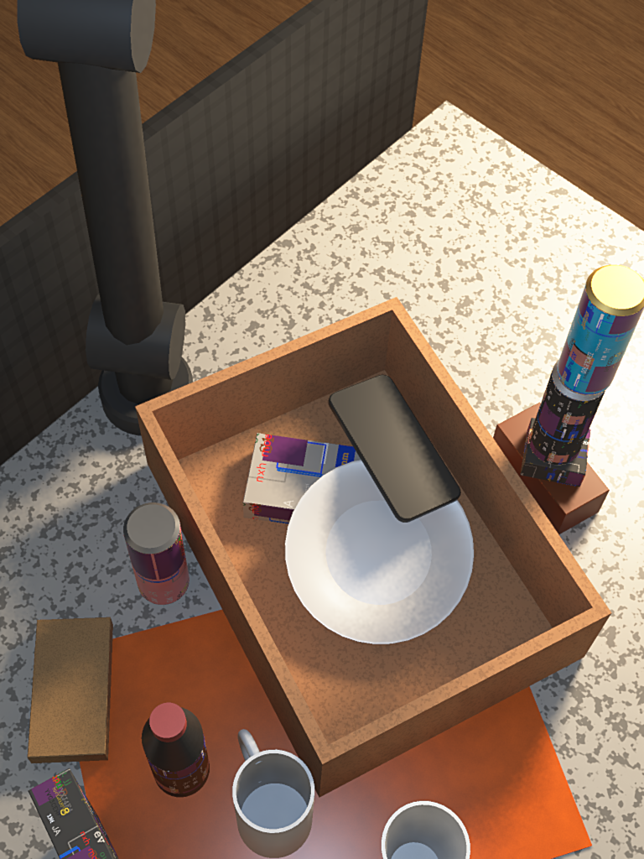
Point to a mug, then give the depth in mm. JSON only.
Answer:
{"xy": [272, 799], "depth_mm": 1138}

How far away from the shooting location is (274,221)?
61.89 inches

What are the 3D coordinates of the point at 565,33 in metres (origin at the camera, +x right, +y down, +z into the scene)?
(0.552, -0.897, 2.760)

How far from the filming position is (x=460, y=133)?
1572mm

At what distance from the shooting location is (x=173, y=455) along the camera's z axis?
3.891ft

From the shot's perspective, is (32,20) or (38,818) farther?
(38,818)

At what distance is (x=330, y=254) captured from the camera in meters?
1.468

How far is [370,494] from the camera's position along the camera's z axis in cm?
124.6

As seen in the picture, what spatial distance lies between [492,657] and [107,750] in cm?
38.6

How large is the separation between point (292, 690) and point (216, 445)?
0.343 meters

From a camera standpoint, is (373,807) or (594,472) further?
(594,472)

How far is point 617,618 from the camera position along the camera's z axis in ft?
4.079

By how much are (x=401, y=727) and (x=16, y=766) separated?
0.373m

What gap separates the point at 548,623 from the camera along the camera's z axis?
123.3 centimetres

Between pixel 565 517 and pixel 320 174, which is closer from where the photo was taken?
pixel 565 517

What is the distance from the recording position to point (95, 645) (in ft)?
3.900

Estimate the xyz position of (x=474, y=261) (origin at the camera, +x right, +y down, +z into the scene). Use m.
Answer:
(0.184, -0.203, 1.469)

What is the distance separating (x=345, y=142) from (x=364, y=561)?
0.621m
